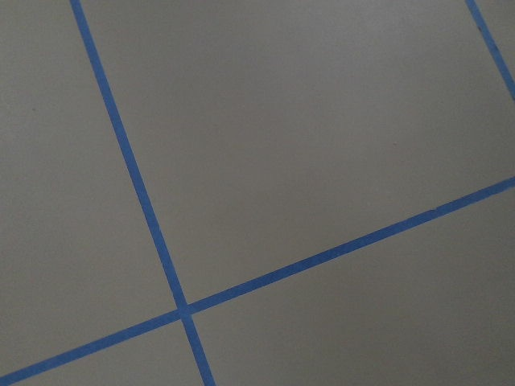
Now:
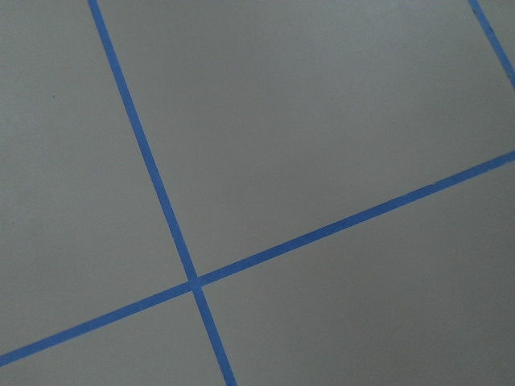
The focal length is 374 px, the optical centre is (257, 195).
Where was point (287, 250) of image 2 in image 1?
[282, 277]
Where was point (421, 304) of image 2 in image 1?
[419, 334]
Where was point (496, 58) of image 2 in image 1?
[500, 78]
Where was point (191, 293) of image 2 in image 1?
[180, 321]
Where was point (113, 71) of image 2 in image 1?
[100, 84]
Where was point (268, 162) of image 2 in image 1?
[263, 183]
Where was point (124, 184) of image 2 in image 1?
[110, 205]
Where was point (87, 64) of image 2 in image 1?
[71, 75]
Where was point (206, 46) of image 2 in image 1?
[199, 58]
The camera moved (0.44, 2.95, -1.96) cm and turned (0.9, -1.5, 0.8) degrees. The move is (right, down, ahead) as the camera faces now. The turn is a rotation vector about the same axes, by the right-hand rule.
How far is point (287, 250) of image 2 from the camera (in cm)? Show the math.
Match in image 1: (282, 277)
Lens distortion: small
Corrected for the turn = (282, 277) rotated by (-0.9, 1.5, -0.8) degrees = (293, 283)
Shift in y = 283 − 250 = 33 px
Pixels from centre = 283 − 195 = 88 px
Depth = (focal length × move down − pixels from centre × move ahead) ÷ shift = (374 × 2.95 − 88 × (-1.96)) ÷ 33 = (1103.3 − (-172.48)) ÷ 33 = 1275.78 ÷ 33 = 38.7 cm
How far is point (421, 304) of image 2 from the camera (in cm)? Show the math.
Match in image 1: (419, 334)
Lens distortion: small
Corrected for the turn = (419, 334) rotated by (-0.9, 1.5, -0.8) degrees = (434, 340)
Shift in y = 340 − 304 = 36 px
Pixels from centre = 340 − 195 = 145 px
Depth = (focal length × move down − pixels from centre × move ahead) ÷ shift = (374 × 2.95 − 145 × (-1.96)) ÷ 36 = (1103.3 − (-284.2)) ÷ 36 = 1387.5 ÷ 36 = 38.5 cm
